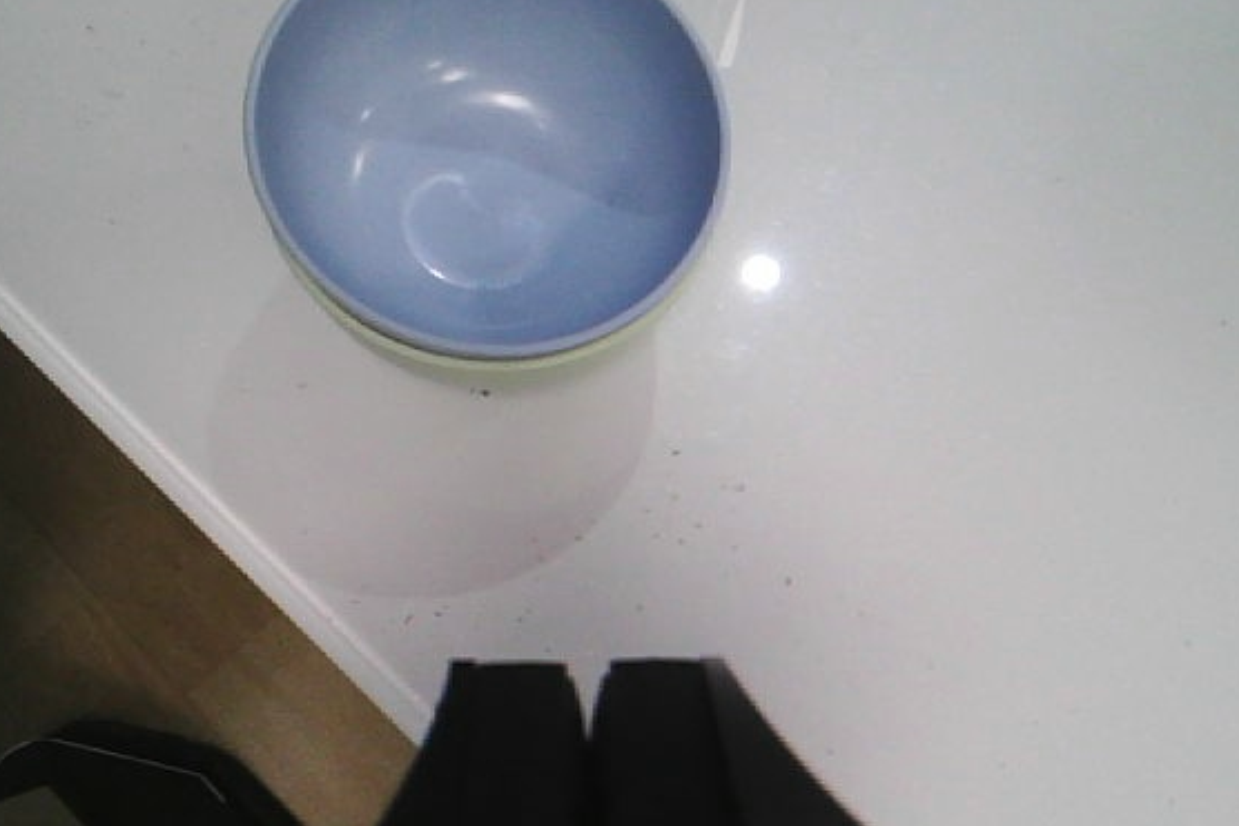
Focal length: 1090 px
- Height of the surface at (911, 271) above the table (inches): 0.0
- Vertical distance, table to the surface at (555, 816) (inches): 9.3
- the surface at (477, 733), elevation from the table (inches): 9.0
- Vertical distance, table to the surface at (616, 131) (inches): 1.5
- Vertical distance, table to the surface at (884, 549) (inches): 0.0
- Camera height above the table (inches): 12.9
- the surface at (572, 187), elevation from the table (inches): 0.9
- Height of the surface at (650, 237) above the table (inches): 1.7
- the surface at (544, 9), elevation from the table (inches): 2.4
